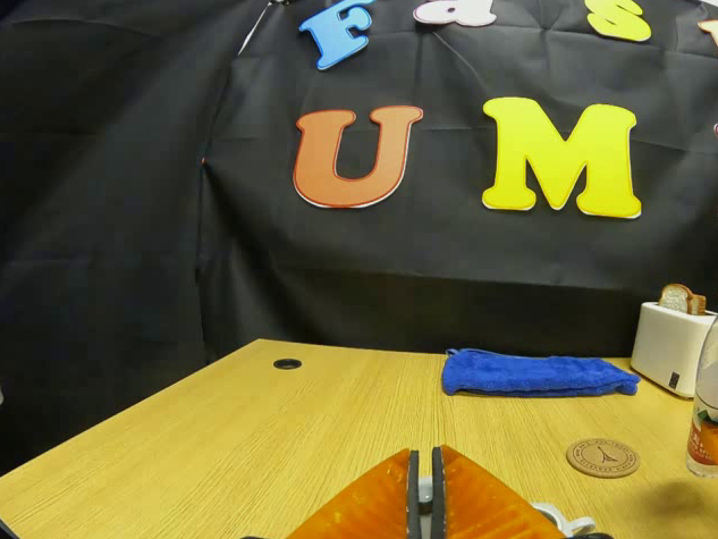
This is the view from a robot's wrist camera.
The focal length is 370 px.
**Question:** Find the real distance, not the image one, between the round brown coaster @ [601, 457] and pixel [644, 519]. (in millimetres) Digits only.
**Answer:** 117

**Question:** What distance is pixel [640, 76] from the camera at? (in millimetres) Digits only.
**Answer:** 546

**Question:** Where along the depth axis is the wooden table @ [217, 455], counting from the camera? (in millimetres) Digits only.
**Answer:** 325

